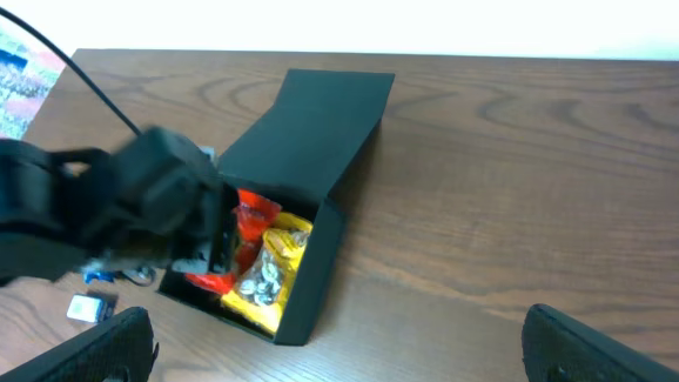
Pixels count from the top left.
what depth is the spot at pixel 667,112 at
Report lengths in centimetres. It's 45 centimetres away.
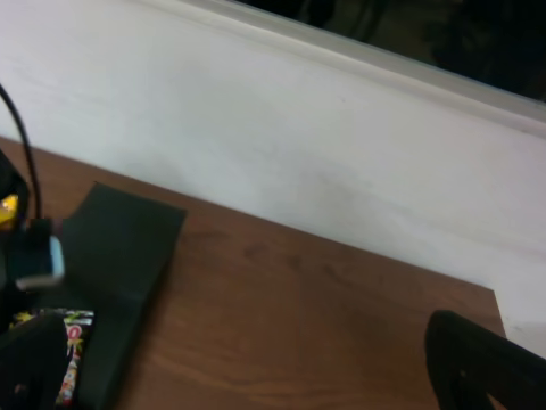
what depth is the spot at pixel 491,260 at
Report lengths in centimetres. It's 81 centimetres away.
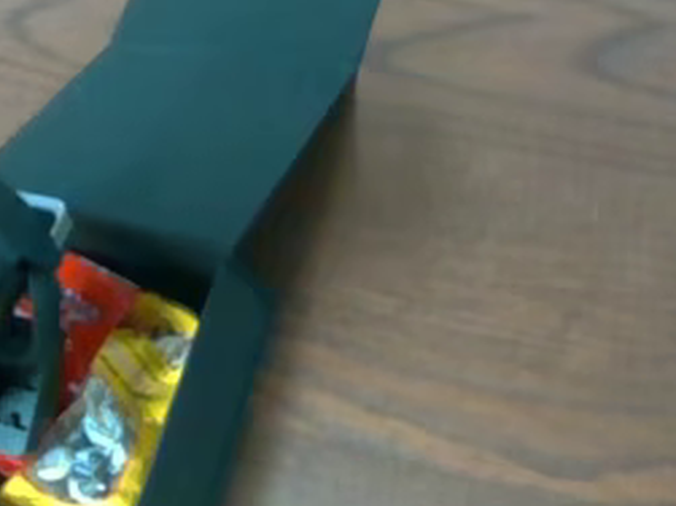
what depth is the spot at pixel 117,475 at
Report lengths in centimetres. It's 45 centimetres away.
